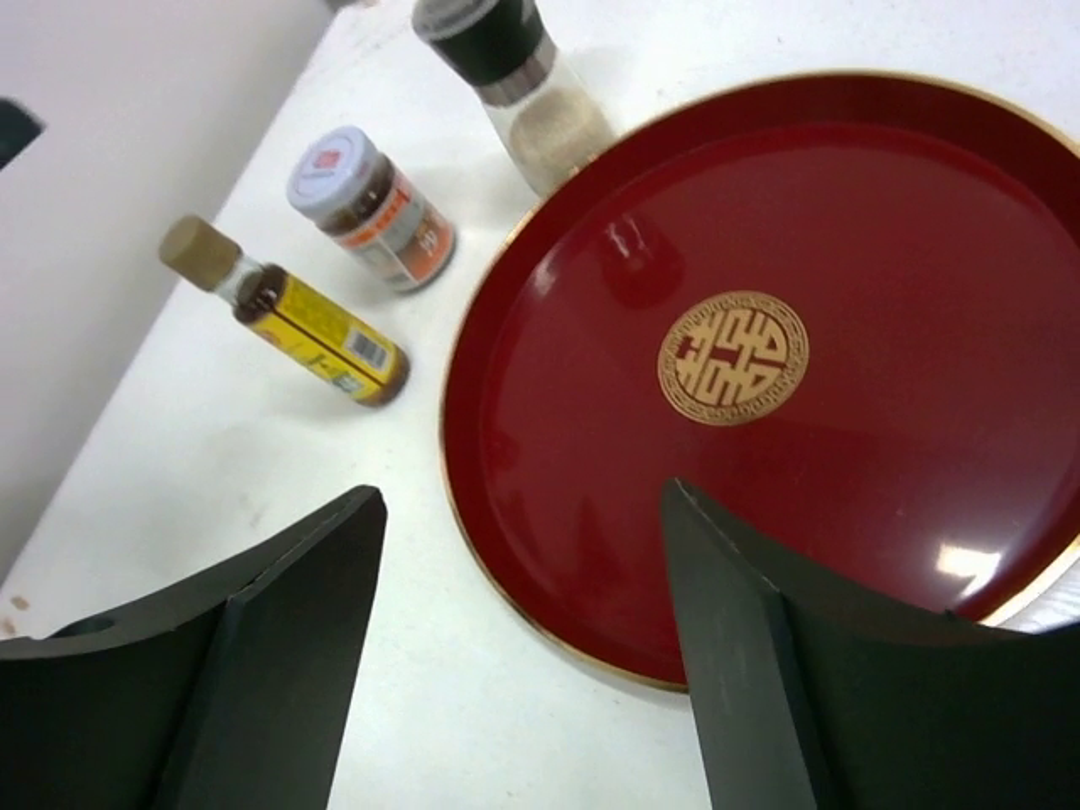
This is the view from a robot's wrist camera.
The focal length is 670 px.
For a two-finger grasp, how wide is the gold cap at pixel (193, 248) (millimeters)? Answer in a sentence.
The width of the gold cap at pixel (193, 248) is 34 millimeters.
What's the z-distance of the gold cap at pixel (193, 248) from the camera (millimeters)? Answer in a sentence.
The gold cap at pixel (193, 248) appears at a camera distance of 312 millimeters.
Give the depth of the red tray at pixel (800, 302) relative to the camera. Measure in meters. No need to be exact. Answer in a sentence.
Relative to the camera, the red tray at pixel (800, 302) sits at a depth of 0.31 meters.
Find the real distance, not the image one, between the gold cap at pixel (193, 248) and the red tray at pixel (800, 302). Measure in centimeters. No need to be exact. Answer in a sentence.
The distance from the gold cap at pixel (193, 248) to the red tray at pixel (800, 302) is 29 centimeters.
